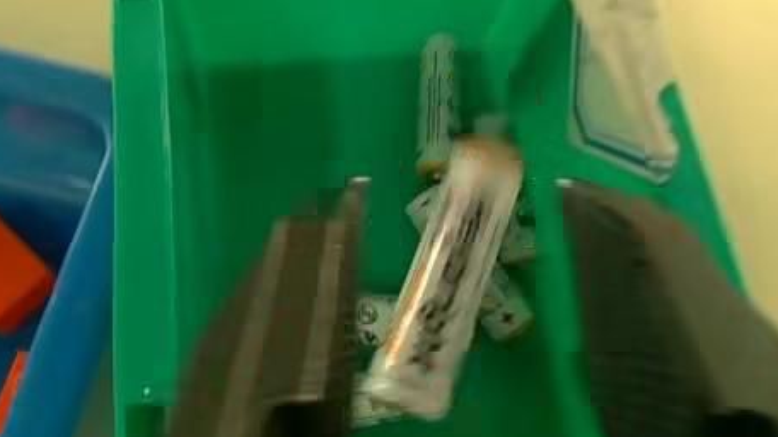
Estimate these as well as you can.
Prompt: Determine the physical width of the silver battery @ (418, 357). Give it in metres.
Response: 0.022m.

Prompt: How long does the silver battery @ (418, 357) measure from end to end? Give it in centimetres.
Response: 8.0cm.

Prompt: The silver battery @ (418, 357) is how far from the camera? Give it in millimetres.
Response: 184mm.

